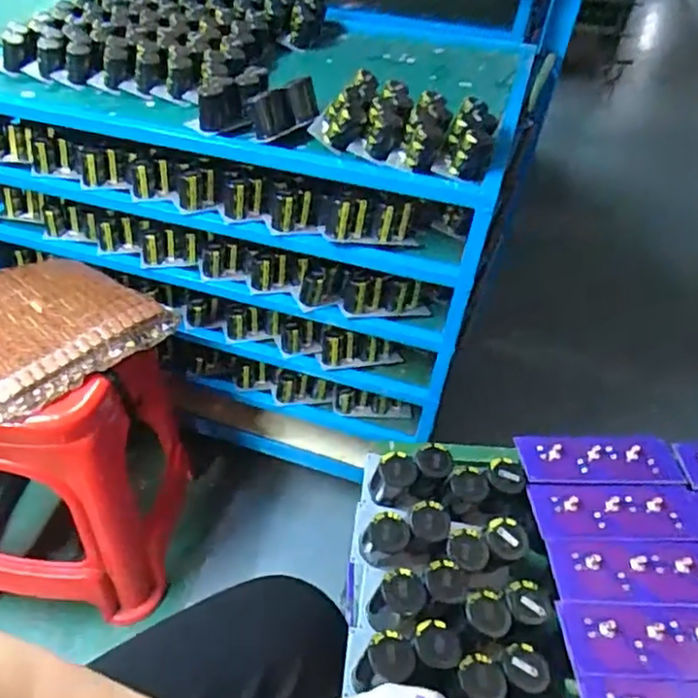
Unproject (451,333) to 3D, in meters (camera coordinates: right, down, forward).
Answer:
(0.144, -0.022, 0.970)

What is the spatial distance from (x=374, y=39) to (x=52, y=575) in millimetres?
1089

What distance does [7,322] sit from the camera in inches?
35.80

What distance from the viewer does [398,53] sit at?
1163 mm

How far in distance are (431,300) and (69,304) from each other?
0.564 m

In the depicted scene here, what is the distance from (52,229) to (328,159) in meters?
0.525

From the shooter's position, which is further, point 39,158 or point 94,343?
point 39,158

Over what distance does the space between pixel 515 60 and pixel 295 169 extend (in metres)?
0.568

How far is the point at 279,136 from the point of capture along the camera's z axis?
87.0cm

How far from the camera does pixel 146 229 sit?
1.049m

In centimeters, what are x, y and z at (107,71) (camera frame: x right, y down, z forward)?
(-37.8, -43.1, 97.1)

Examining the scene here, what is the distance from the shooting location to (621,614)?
20.30 inches

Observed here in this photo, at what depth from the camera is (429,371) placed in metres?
1.071

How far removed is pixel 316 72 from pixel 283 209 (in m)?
0.359

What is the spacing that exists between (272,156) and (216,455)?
2.193 ft

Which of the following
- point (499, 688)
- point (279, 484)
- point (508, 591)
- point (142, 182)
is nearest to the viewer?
point (499, 688)

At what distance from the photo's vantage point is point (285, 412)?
1169mm

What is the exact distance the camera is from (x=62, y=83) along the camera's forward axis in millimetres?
998

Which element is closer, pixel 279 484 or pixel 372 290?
pixel 372 290

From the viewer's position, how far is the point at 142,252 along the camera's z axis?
3.445 ft

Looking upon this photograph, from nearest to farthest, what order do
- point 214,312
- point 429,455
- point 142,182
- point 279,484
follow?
point 429,455, point 142,182, point 214,312, point 279,484

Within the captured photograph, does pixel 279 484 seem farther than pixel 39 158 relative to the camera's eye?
Yes

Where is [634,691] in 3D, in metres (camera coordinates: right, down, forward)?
(0.196, 0.240, 0.474)
